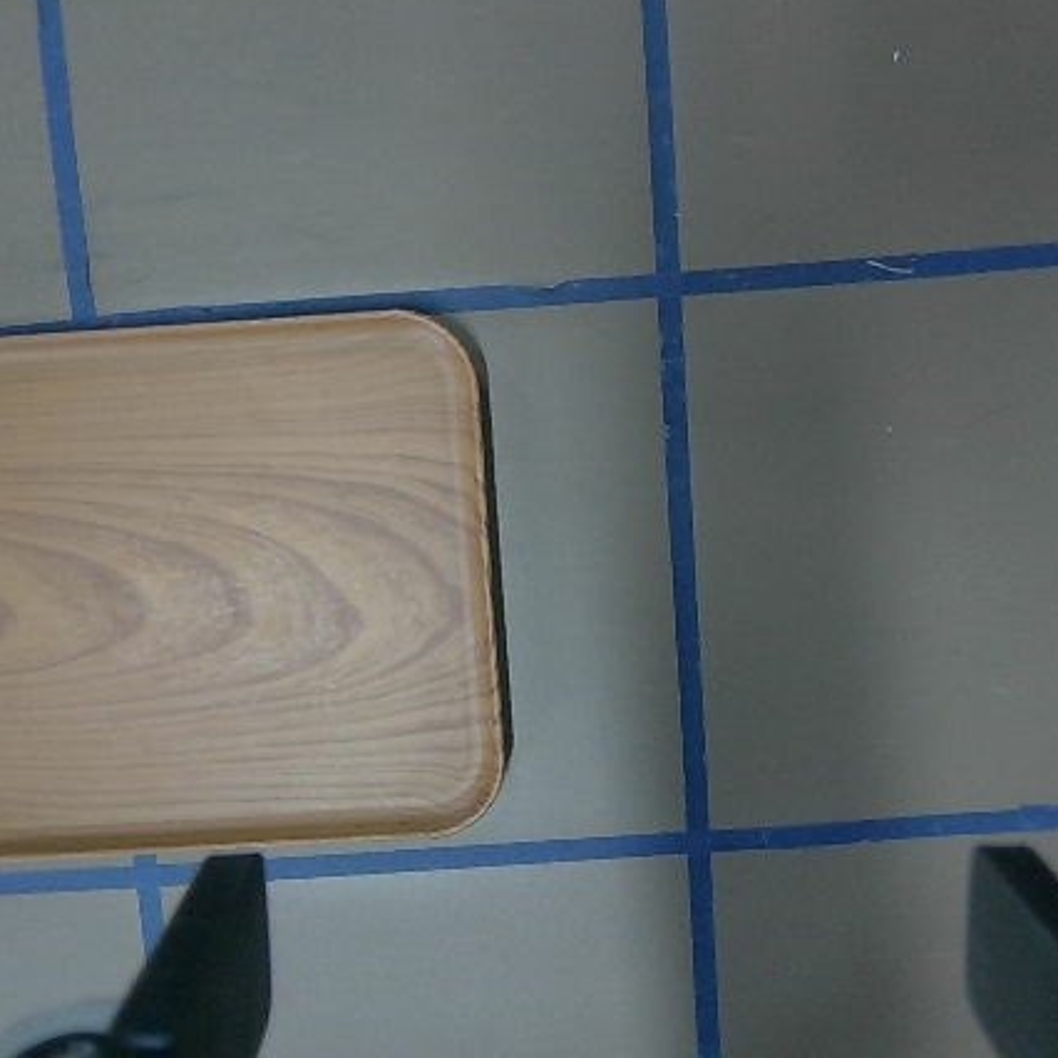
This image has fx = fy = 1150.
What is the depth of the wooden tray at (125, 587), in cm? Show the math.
True span ~ 22.4 cm
Opposite edges: (105, 333), (137, 847)
Apparent span = sqrt((137 - 105)**2 + (847 - 333)**2) = 515 px
Distance = focal length * true span / apparent span = 1150 * 22.4 / 515 = 50.0 cm
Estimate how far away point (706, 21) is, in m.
0.46
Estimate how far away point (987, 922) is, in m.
0.14
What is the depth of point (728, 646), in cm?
49.4
